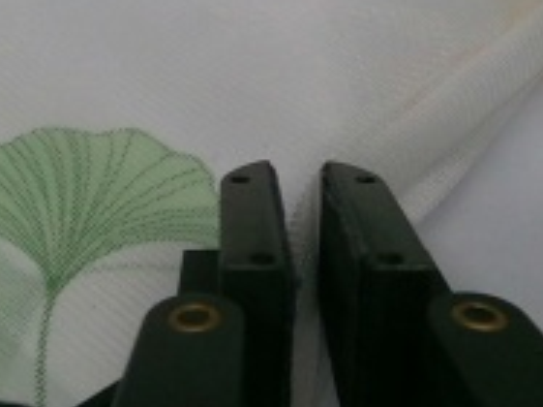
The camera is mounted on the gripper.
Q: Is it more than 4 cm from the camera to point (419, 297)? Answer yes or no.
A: yes
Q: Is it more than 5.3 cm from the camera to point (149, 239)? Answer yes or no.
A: yes
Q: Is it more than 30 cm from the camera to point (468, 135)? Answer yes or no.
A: no
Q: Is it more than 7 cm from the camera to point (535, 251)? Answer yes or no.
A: yes
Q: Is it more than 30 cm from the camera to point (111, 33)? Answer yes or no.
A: no
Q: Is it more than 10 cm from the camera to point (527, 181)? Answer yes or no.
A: yes
